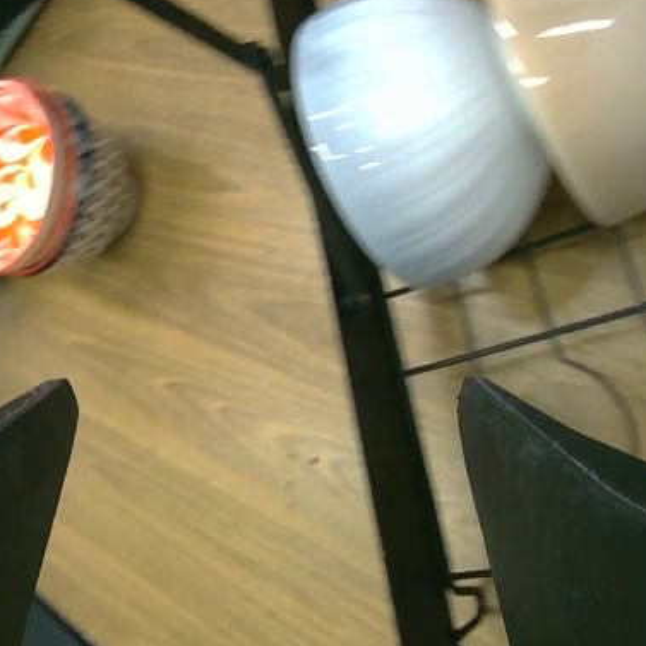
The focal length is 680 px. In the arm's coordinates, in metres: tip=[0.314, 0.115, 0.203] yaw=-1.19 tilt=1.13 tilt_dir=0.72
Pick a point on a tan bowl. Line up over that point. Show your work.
Tan bowl: pixel (629, 38)
Where the gripper would land: (517, 399)
Offset right in the image: about 0.071 m
Offset up in the image: about 0.094 m
Image right, in the arm's axes = (cos(yaw), sin(yaw)) = (cos(-1.19), sin(-1.19)) = (0.372, -0.928)
Image up, in the arm's axes = (-sin(yaw), cos(yaw)) = (0.928, 0.372)
Move = offset right * image right + offset up * image up = 0.071 * (0.372, -0.928) + 0.094 * (0.928, 0.372) = (0.114, -0.031) m
Target = tip + move = (0.314, 0.115) + (0.114, -0.031) = (0.428, 0.084) m
Distance to move = sqrt(0.114^2 + (-0.031)^2) = 0.118 m
Lined up before moving (within 0.02 m)? 0.118 >= 0.02, so no
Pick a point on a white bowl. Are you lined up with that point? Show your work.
White bowl: pixel (424, 124)
Where the gripper would land: (517, 399)
Offset right in the image: about 0.011 m (as if seen from straight overhead; perspective puts the point's pixel left of the landing spot)
Offset up in the image: about 0.085 m
Image right, in the arm's axes = (cos(yaw), sin(yaw)) = (cos(-1.19), sin(-1.19)) = (0.372, -0.928)
Image up, in the arm's axes = (-sin(yaw), cos(yaw)) = (0.928, 0.372)
Move = offset right * image right + offset up * image up = 0.011 * (0.372, -0.928) + 0.085 * (0.928, 0.372) = (0.083, 0.021) m
Target = tip + move = (0.314, 0.115) + (0.083, 0.021) = (0.397, 0.136) m
Distance to move = sqrt(0.083^2 + 0.021^2) = 0.086 m
Lined up (within 0.02 m)? 0.086 >= 0.02, so no
